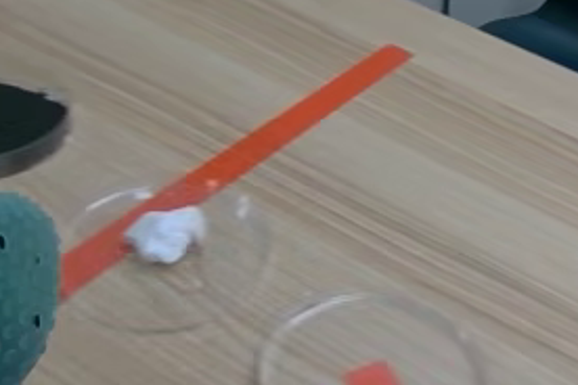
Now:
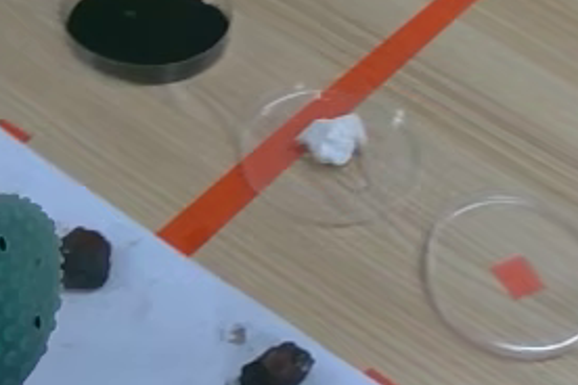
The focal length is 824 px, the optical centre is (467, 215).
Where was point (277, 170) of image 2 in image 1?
[95, 271]
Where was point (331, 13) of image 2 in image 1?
[192, 108]
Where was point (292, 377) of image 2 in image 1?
out of view
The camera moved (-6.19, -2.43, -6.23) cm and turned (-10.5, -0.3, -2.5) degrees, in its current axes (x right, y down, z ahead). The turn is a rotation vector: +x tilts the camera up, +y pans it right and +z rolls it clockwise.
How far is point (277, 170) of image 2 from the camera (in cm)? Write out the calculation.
In image 1: (95, 271)
Lens distortion: small
With the camera's turn undone = (95, 271) rotated by (10.5, 0.3, 2.5) degrees = (99, 103)
Shift in x = 99 − 277 = -178 px
Pixels from centre = 99 − 467 = -368 px
Depth = (focal length × move right − pixels from centre × move ahead) ÷ shift = (824 × (-6.19) − (-368) × (-6.23)) ÷ (-178) = (-5100.56 − 2292.64) ÷ (-178) = -7393.2 ÷ (-178) = 41.5 cm
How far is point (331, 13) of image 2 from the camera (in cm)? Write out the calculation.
In image 1: (192, 108)
Lens distortion: small
With the camera's turn undone = (192, 108) rotated by (10.5, 0.3, 2.5) degrees = (193, -63)
Shift in x = 193 − 331 = -138 px
Pixels from centre = 193 − 467 = -274 px
Depth = (focal length × move right − pixels from centre × move ahead) ÷ shift = (824 × (-6.19) − (-274) × (-6.23)) ÷ (-138) = (-5100.56 − 1707.02) ÷ (-138) = -6807.58 ÷ (-138) = 49.3 cm
